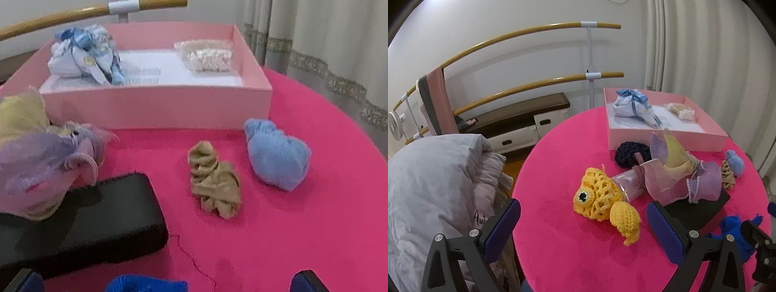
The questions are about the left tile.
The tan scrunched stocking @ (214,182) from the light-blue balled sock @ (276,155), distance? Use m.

roughly 0.054 m

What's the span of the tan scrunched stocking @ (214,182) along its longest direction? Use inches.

roughly 2.1 in

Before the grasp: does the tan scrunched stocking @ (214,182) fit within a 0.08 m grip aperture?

yes

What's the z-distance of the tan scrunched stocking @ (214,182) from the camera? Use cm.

roughly 20.3 cm

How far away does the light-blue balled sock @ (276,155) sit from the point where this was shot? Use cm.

roughly 21.1 cm

